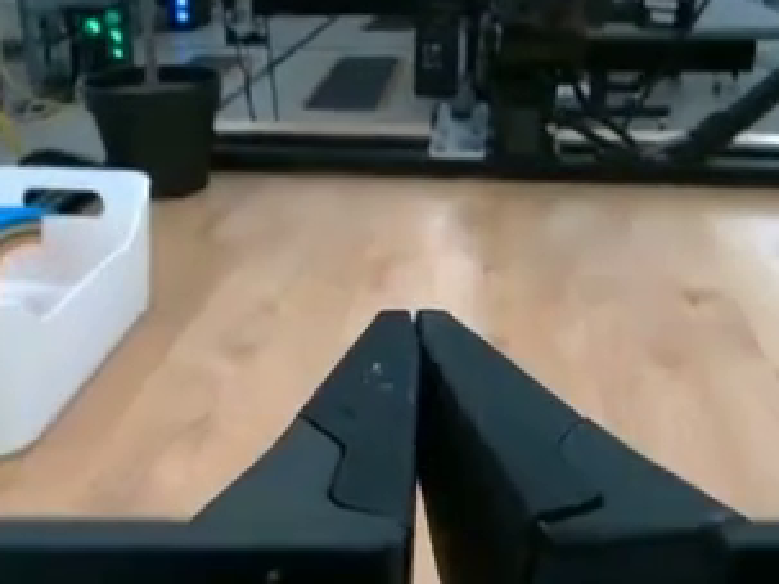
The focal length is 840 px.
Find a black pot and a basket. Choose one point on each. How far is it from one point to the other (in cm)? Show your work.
Black pot: pixel (155, 117), depth: about 69.1 cm
Basket: pixel (6, 358), depth: about 37.2 cm
Offset across the image: about 14.6 cm
Depth offset = 69.1 - 37.2 = 31.9 cm
Distance = sqrt(offset across the image^2 + depth offset^2) = sqrt(14.6^2 + 31.9^2) = 35.1 cm
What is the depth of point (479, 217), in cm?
66.9
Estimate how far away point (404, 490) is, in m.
0.063
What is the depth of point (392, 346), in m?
0.093
